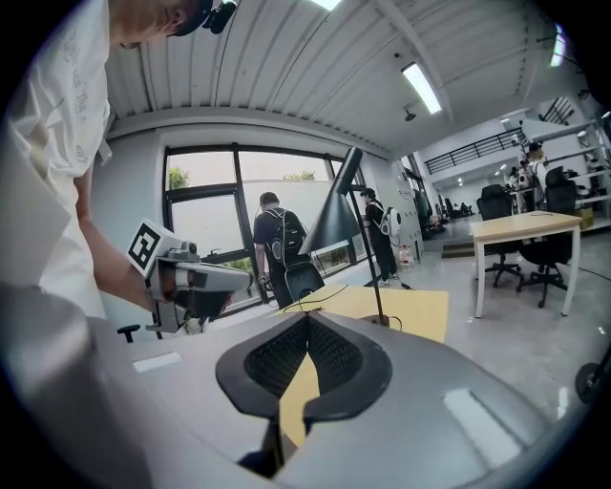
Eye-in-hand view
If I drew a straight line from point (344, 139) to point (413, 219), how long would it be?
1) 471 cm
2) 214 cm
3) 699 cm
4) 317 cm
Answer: 2
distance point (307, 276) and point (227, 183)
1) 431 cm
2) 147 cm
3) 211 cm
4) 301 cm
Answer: 2
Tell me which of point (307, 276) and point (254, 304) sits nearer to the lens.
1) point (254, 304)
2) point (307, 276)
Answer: 2
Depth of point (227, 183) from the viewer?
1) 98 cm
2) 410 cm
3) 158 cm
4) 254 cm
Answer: 3
